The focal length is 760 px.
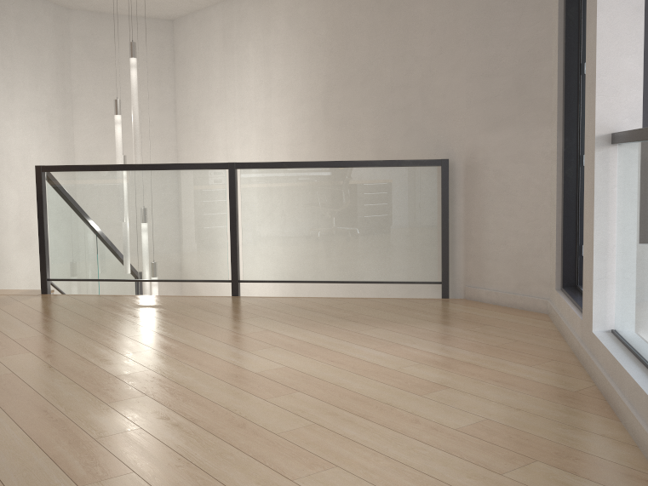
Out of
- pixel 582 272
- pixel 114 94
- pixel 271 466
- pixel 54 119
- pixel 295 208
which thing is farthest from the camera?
pixel 114 94

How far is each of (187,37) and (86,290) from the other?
3.46 m

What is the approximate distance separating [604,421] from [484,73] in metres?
2.91

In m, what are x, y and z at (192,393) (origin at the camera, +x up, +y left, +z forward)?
(-0.65, 0.57, 3.29)

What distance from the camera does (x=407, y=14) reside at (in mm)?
5674

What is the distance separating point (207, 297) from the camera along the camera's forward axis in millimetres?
5653

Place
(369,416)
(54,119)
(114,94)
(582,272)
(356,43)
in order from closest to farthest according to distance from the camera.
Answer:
(369,416) < (582,272) < (356,43) < (54,119) < (114,94)

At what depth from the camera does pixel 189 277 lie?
5.75 m

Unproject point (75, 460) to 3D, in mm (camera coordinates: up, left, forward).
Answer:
(-732, 835, 2563)

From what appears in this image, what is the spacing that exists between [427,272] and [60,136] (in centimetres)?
460

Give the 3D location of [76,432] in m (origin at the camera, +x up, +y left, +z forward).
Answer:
(-0.71, 0.92, 2.83)

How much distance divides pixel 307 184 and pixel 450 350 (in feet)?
6.62

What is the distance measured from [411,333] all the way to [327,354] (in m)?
0.67

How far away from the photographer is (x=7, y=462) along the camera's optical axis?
2.56 metres

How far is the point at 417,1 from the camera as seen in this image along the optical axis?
5574 mm

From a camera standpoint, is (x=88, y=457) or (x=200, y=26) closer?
(x=88, y=457)

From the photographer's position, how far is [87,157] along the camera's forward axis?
844 cm

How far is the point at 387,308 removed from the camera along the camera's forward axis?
511cm

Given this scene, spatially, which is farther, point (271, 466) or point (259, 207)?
point (259, 207)

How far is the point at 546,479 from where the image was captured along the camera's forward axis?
2.34 meters

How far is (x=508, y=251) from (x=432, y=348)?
1.35 metres

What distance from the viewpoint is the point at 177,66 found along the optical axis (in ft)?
29.2

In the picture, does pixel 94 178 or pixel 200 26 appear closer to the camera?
pixel 94 178
